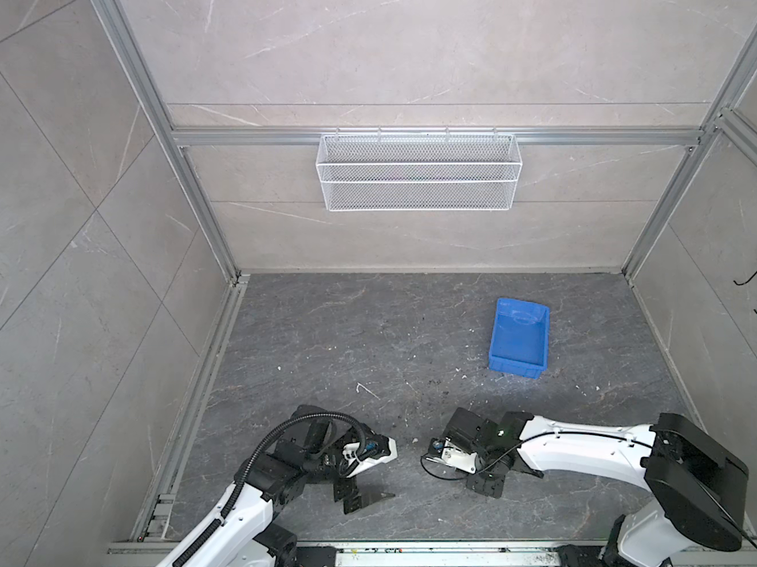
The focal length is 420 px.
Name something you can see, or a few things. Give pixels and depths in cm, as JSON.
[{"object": "blue plastic bin", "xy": [518, 338], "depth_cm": 108.6}, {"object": "white wire mesh basket", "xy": [352, 179], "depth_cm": 95.9}]
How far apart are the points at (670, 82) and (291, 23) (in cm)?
77.0
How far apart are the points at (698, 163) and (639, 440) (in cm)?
80.4
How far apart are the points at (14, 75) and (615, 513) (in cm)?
122.9
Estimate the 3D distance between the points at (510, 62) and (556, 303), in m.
0.617
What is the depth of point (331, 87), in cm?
86.7
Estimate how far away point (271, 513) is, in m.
0.564
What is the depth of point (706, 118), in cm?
91.5
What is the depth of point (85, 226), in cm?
72.0
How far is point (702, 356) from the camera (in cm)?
98.7
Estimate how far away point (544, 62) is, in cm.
83.2
